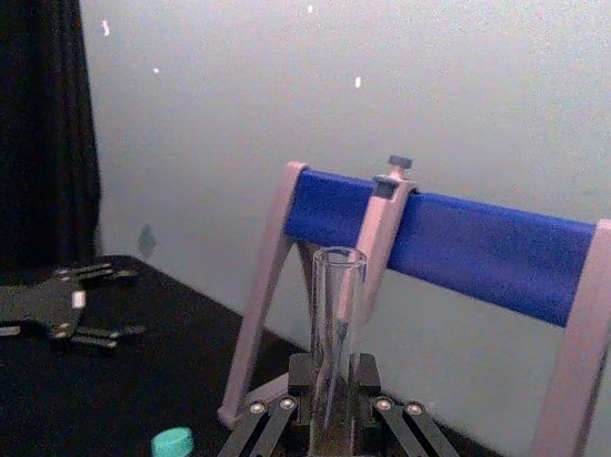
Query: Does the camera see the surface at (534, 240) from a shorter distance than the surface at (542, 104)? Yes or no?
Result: yes
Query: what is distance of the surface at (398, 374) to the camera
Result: approximately 20.2 inches
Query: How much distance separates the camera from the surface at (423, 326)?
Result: approximately 19.0 inches
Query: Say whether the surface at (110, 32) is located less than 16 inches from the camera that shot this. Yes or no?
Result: no
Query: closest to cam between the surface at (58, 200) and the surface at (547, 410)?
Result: the surface at (547, 410)
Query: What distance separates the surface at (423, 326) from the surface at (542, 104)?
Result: approximately 10.0 inches
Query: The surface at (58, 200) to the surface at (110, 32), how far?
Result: approximately 14.2 inches
